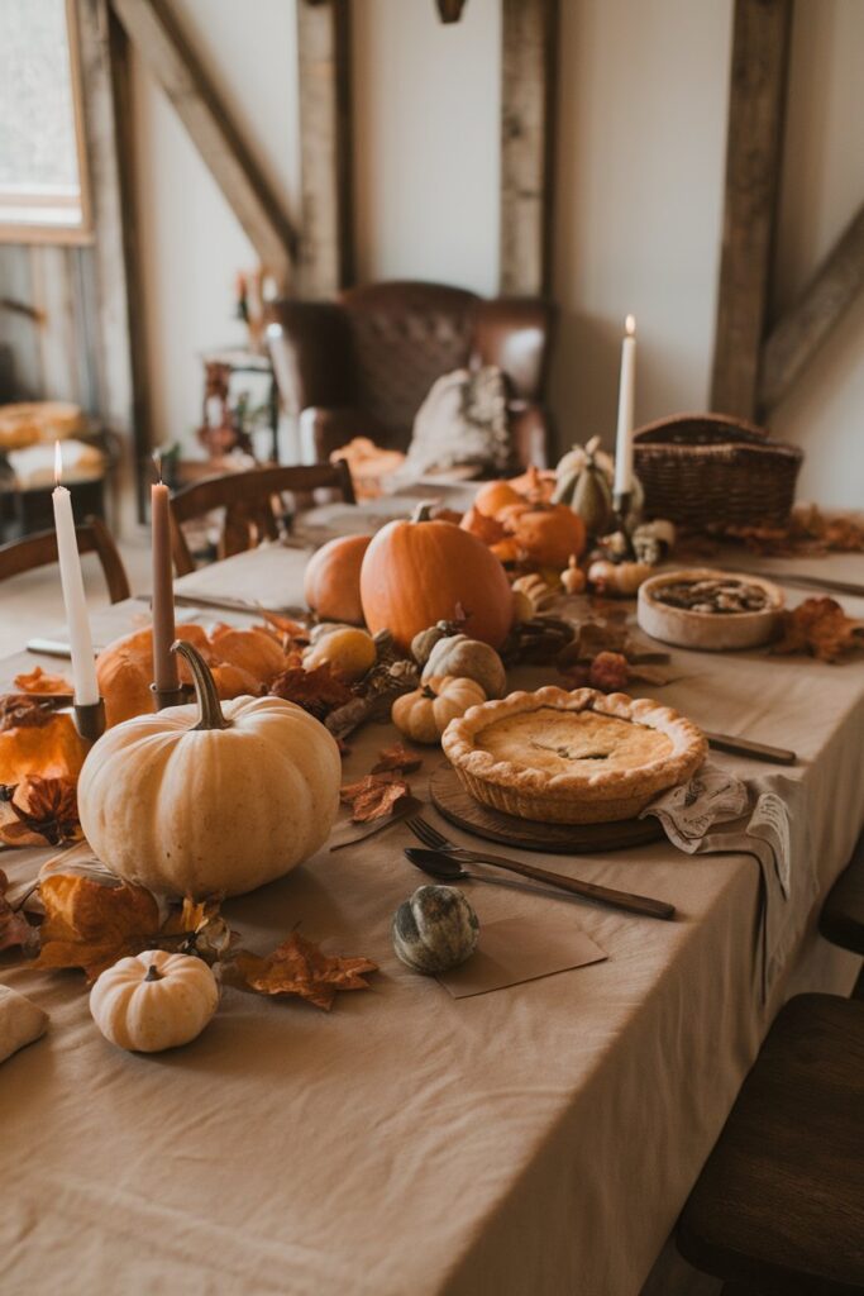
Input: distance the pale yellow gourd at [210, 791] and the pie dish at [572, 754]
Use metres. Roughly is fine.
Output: Just about 0.38 metres.
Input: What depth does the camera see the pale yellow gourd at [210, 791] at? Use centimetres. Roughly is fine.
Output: Around 144 centimetres.
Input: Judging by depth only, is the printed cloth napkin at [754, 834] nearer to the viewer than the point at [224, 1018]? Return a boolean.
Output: false
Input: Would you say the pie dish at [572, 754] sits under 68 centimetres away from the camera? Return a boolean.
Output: false
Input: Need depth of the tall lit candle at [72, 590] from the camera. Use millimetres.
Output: Somewhere near 1568 millimetres.
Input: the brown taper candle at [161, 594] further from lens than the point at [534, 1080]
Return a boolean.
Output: true
